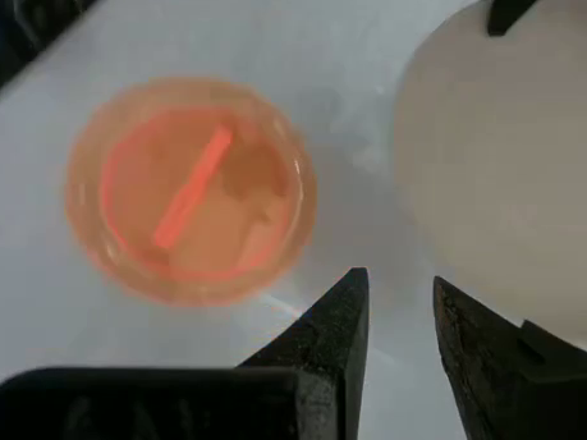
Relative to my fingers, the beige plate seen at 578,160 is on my right.
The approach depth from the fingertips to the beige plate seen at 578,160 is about 147 mm.
